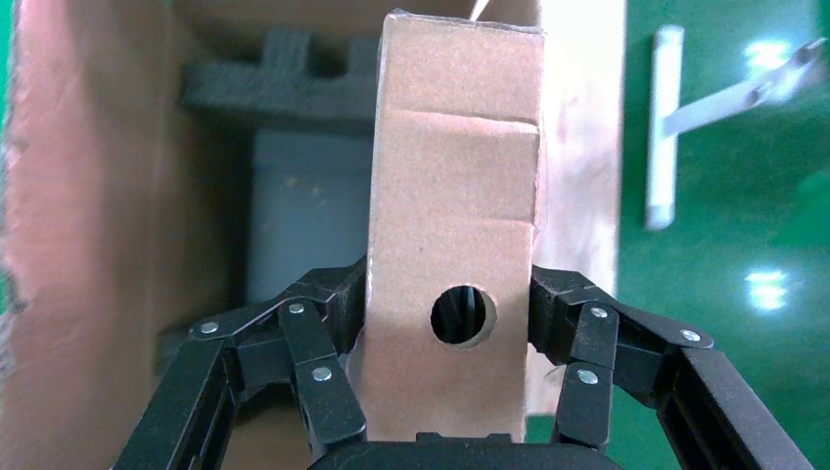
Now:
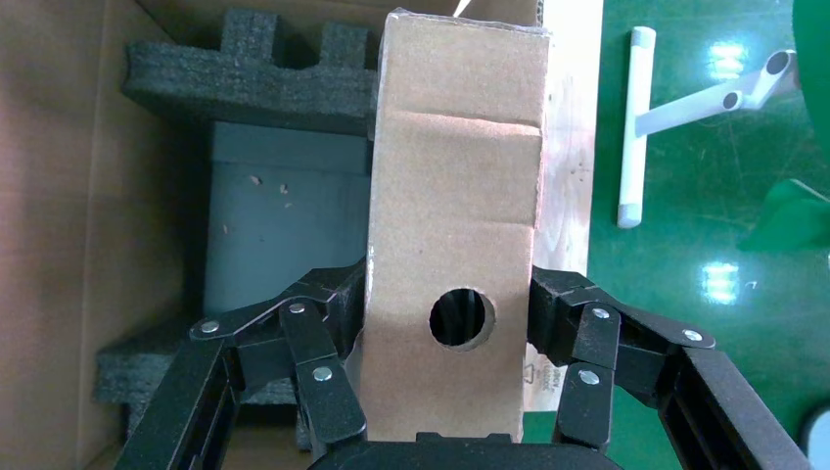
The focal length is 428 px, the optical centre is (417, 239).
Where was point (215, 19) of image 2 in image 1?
[257, 39]
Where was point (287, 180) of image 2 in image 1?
[320, 183]
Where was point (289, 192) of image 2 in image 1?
[322, 193]
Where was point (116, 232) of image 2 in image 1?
[173, 228]
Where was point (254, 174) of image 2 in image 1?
[291, 177]
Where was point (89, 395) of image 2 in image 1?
[151, 370]
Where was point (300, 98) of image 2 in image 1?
[331, 105]
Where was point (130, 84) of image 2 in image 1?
[185, 99]
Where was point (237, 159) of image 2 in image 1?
[276, 164]
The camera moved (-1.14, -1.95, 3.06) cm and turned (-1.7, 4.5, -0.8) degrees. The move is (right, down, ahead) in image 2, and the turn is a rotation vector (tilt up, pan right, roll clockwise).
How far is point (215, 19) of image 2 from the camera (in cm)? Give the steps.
Match in image 1: (257, 39)
Lens distortion: small
Without the rotation = (257, 39) rotated by (1.7, -4.5, 0.8) degrees = (218, 14)
Disparity in y = 14 - 19 = -5 px, too small to triangulate
Depth by eye ≈ 37.2 cm
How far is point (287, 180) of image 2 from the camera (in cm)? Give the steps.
Match in image 1: (320, 183)
Lens distortion: small
Without the rotation = (320, 183) rotated by (1.7, -4.5, 0.8) degrees = (284, 167)
Disparity in y = 167 - 180 = -13 px
Pixels from centre = 167 - 239 = -72 px
Depth = (focal length × move down - pixels from centre × move ahead) / disparity = (428 × (-1.95) - (-72) × 3.06) / (-13) = (-834.6 - (-220.32)) / (-13) = -614.28 / (-13) = 47.3 cm
